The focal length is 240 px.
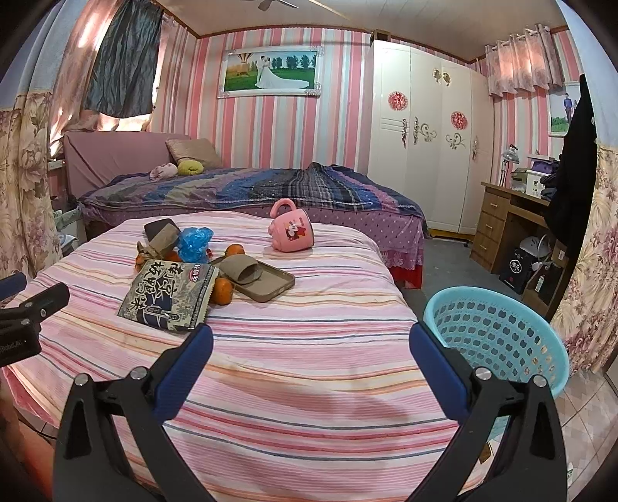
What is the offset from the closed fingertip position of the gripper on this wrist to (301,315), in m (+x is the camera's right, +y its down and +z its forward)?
(-0.011, 0.038, 0.149)

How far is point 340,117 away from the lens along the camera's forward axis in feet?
8.449

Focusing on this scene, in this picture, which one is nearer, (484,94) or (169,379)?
(169,379)

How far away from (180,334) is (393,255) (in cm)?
97.2

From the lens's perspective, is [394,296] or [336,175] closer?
[394,296]

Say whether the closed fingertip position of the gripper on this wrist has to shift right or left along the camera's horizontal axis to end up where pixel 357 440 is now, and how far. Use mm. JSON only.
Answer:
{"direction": "right", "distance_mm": 35}

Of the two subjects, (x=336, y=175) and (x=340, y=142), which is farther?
(x=340, y=142)

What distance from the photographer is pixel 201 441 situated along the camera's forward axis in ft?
0.394

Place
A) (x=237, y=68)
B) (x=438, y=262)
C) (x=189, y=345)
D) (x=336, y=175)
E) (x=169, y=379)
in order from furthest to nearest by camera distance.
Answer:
(x=237, y=68), (x=336, y=175), (x=438, y=262), (x=189, y=345), (x=169, y=379)

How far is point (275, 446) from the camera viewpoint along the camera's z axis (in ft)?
0.424

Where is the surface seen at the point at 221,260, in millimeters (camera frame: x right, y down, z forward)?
(-155, 12, 397)

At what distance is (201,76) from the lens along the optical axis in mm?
2324

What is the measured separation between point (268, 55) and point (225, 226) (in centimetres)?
302.3

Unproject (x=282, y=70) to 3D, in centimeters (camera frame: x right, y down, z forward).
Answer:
(-34.2, -229.9, 232.5)

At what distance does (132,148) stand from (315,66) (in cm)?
229.5

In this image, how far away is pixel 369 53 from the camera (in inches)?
85.97

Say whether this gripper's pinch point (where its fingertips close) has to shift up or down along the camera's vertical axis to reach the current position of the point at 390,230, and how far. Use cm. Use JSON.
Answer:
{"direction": "up", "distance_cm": 13.6}

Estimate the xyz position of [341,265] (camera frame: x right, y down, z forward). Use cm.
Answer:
(5.2, 2.0, 39.5)

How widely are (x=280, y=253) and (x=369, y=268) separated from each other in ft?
0.551

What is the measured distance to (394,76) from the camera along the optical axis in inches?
72.22

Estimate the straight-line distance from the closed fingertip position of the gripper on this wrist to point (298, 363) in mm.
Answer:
104

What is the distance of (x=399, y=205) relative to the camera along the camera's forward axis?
3.315 ft

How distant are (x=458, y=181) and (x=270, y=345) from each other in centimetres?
275.0

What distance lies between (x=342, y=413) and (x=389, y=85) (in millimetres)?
2637

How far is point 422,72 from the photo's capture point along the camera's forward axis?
178.1 centimetres

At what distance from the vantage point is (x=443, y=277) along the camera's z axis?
4.956 ft

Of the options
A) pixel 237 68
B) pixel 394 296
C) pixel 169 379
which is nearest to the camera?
pixel 169 379
